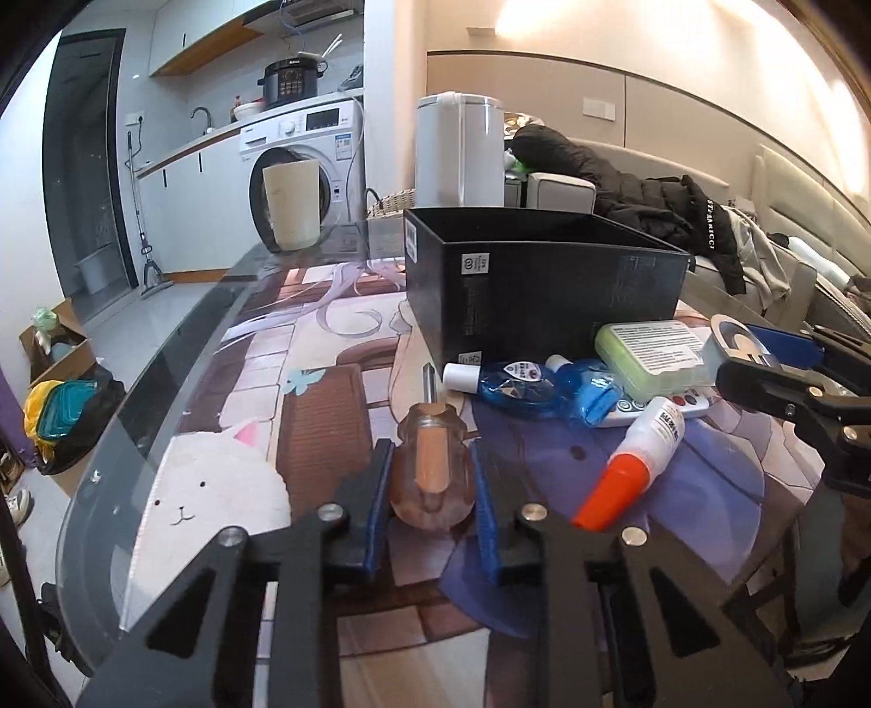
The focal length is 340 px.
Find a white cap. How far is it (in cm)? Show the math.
Location: (458, 377)
Edges: (443, 375), (478, 379)
Apparent size = sqrt((478 - 443)**2 + (379 - 375)**2) = 35 px
Actual size ~ 1.7 cm
Distance = focal length * actual size / apparent size = 340 * 1.7 / 35 = 16.5 cm
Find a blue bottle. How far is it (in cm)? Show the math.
Location: (518, 386)
Edges: (443, 370), (558, 395)
Apparent size = sqrt((558 - 443)**2 + (395 - 370)**2) = 118 px
Actual size ~ 5.6 cm
Distance = focal length * actual size / apparent size = 340 * 5.6 / 118 = 16.1 cm
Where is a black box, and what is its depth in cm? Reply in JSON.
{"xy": [500, 284], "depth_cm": 15.0}
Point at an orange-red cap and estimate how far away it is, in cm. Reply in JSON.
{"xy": [624, 480], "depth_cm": 9.9}
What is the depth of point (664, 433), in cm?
11.4
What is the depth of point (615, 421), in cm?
14.2
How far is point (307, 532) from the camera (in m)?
0.07
